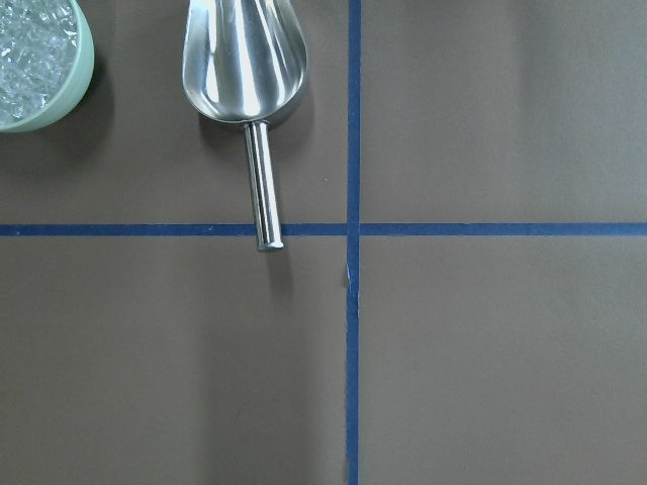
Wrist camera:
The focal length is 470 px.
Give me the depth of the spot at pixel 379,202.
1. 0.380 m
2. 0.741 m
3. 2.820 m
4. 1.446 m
1.

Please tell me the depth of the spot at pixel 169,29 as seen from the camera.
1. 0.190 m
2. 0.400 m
2.

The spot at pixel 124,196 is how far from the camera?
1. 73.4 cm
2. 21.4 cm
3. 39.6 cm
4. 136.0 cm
3.

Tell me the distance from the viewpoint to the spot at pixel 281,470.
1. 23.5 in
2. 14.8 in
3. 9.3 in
2.

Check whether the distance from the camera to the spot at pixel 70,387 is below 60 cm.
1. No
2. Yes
2.

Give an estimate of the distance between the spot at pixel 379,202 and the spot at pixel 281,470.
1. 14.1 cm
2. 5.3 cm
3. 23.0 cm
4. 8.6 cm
3.

